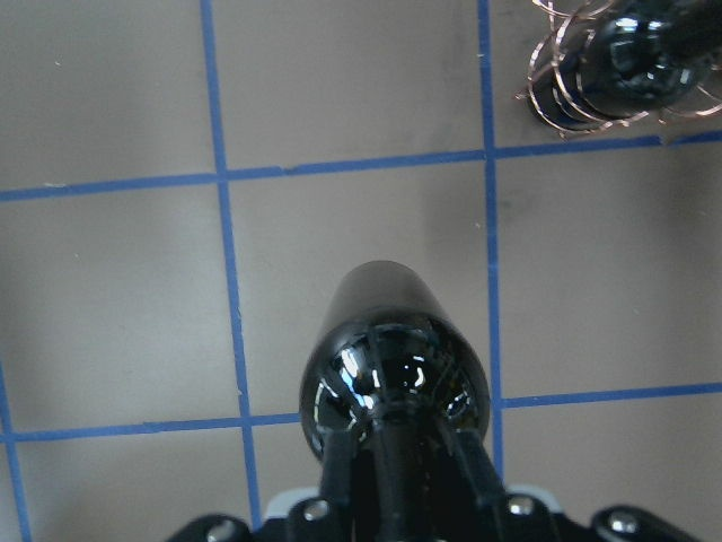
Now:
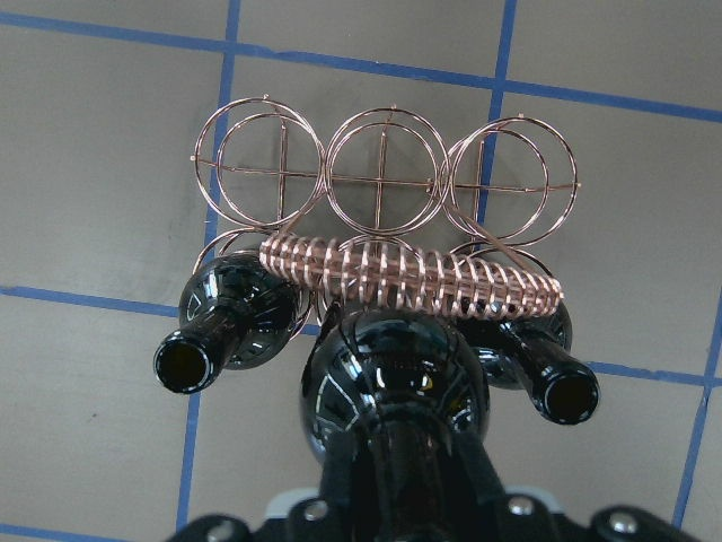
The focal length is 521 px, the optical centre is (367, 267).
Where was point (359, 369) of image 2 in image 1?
moved
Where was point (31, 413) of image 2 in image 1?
[331, 293]
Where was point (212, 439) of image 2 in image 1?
[516, 281]
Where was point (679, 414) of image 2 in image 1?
out of view
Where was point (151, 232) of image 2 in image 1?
[425, 78]
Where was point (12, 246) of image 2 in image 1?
[289, 124]
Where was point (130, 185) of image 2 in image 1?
[397, 35]
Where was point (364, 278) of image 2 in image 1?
out of view
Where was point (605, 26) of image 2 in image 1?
out of view
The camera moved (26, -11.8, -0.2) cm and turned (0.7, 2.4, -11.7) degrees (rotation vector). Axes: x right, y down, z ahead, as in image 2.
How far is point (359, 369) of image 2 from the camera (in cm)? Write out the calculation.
Match in image 1: it moved, so can't triangulate
Estimated depth ≈ 17.6 cm
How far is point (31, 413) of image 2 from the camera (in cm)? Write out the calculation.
Match in image 1: (331, 293)
Lens distortion: small
Without the rotation = (331, 293) rotated by (-0.7, -2.4, 11.7) degrees = (304, 289)
Parallax in x = 304 - 31 = 273 px
Pixels from centre = 304 - 367 = -63 px
Depth = (focal length × move right - pixels from centre × move ahead) / parallax = (521 × 26 - (-63) × (-0.2)) / 273 = (13546 - 12.6) / 273 = 13533.4 / 273 = 49.6 cm
